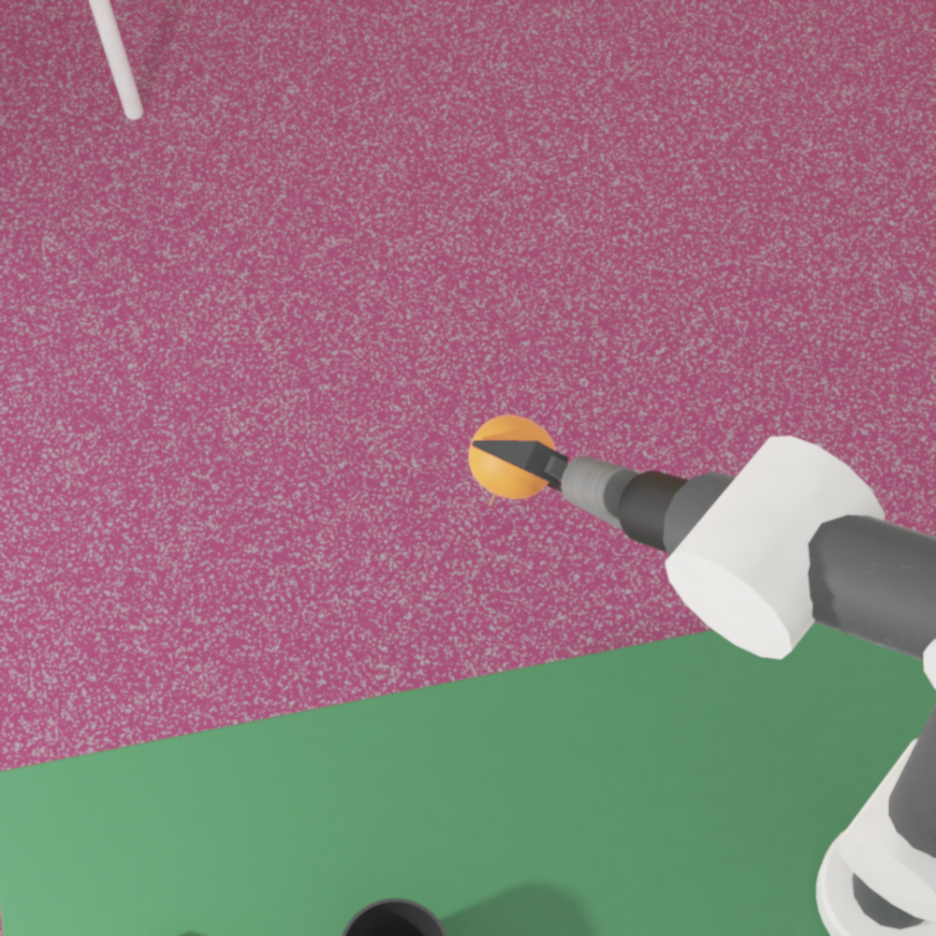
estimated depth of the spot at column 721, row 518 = 1147mm.
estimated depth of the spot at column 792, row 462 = 1155mm.
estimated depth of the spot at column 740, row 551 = 1126mm.
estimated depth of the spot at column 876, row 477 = 2677mm.
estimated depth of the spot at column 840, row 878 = 1584mm.
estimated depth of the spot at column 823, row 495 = 1141mm.
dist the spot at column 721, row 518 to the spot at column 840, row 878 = 559mm.
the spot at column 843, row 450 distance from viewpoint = 2699mm.
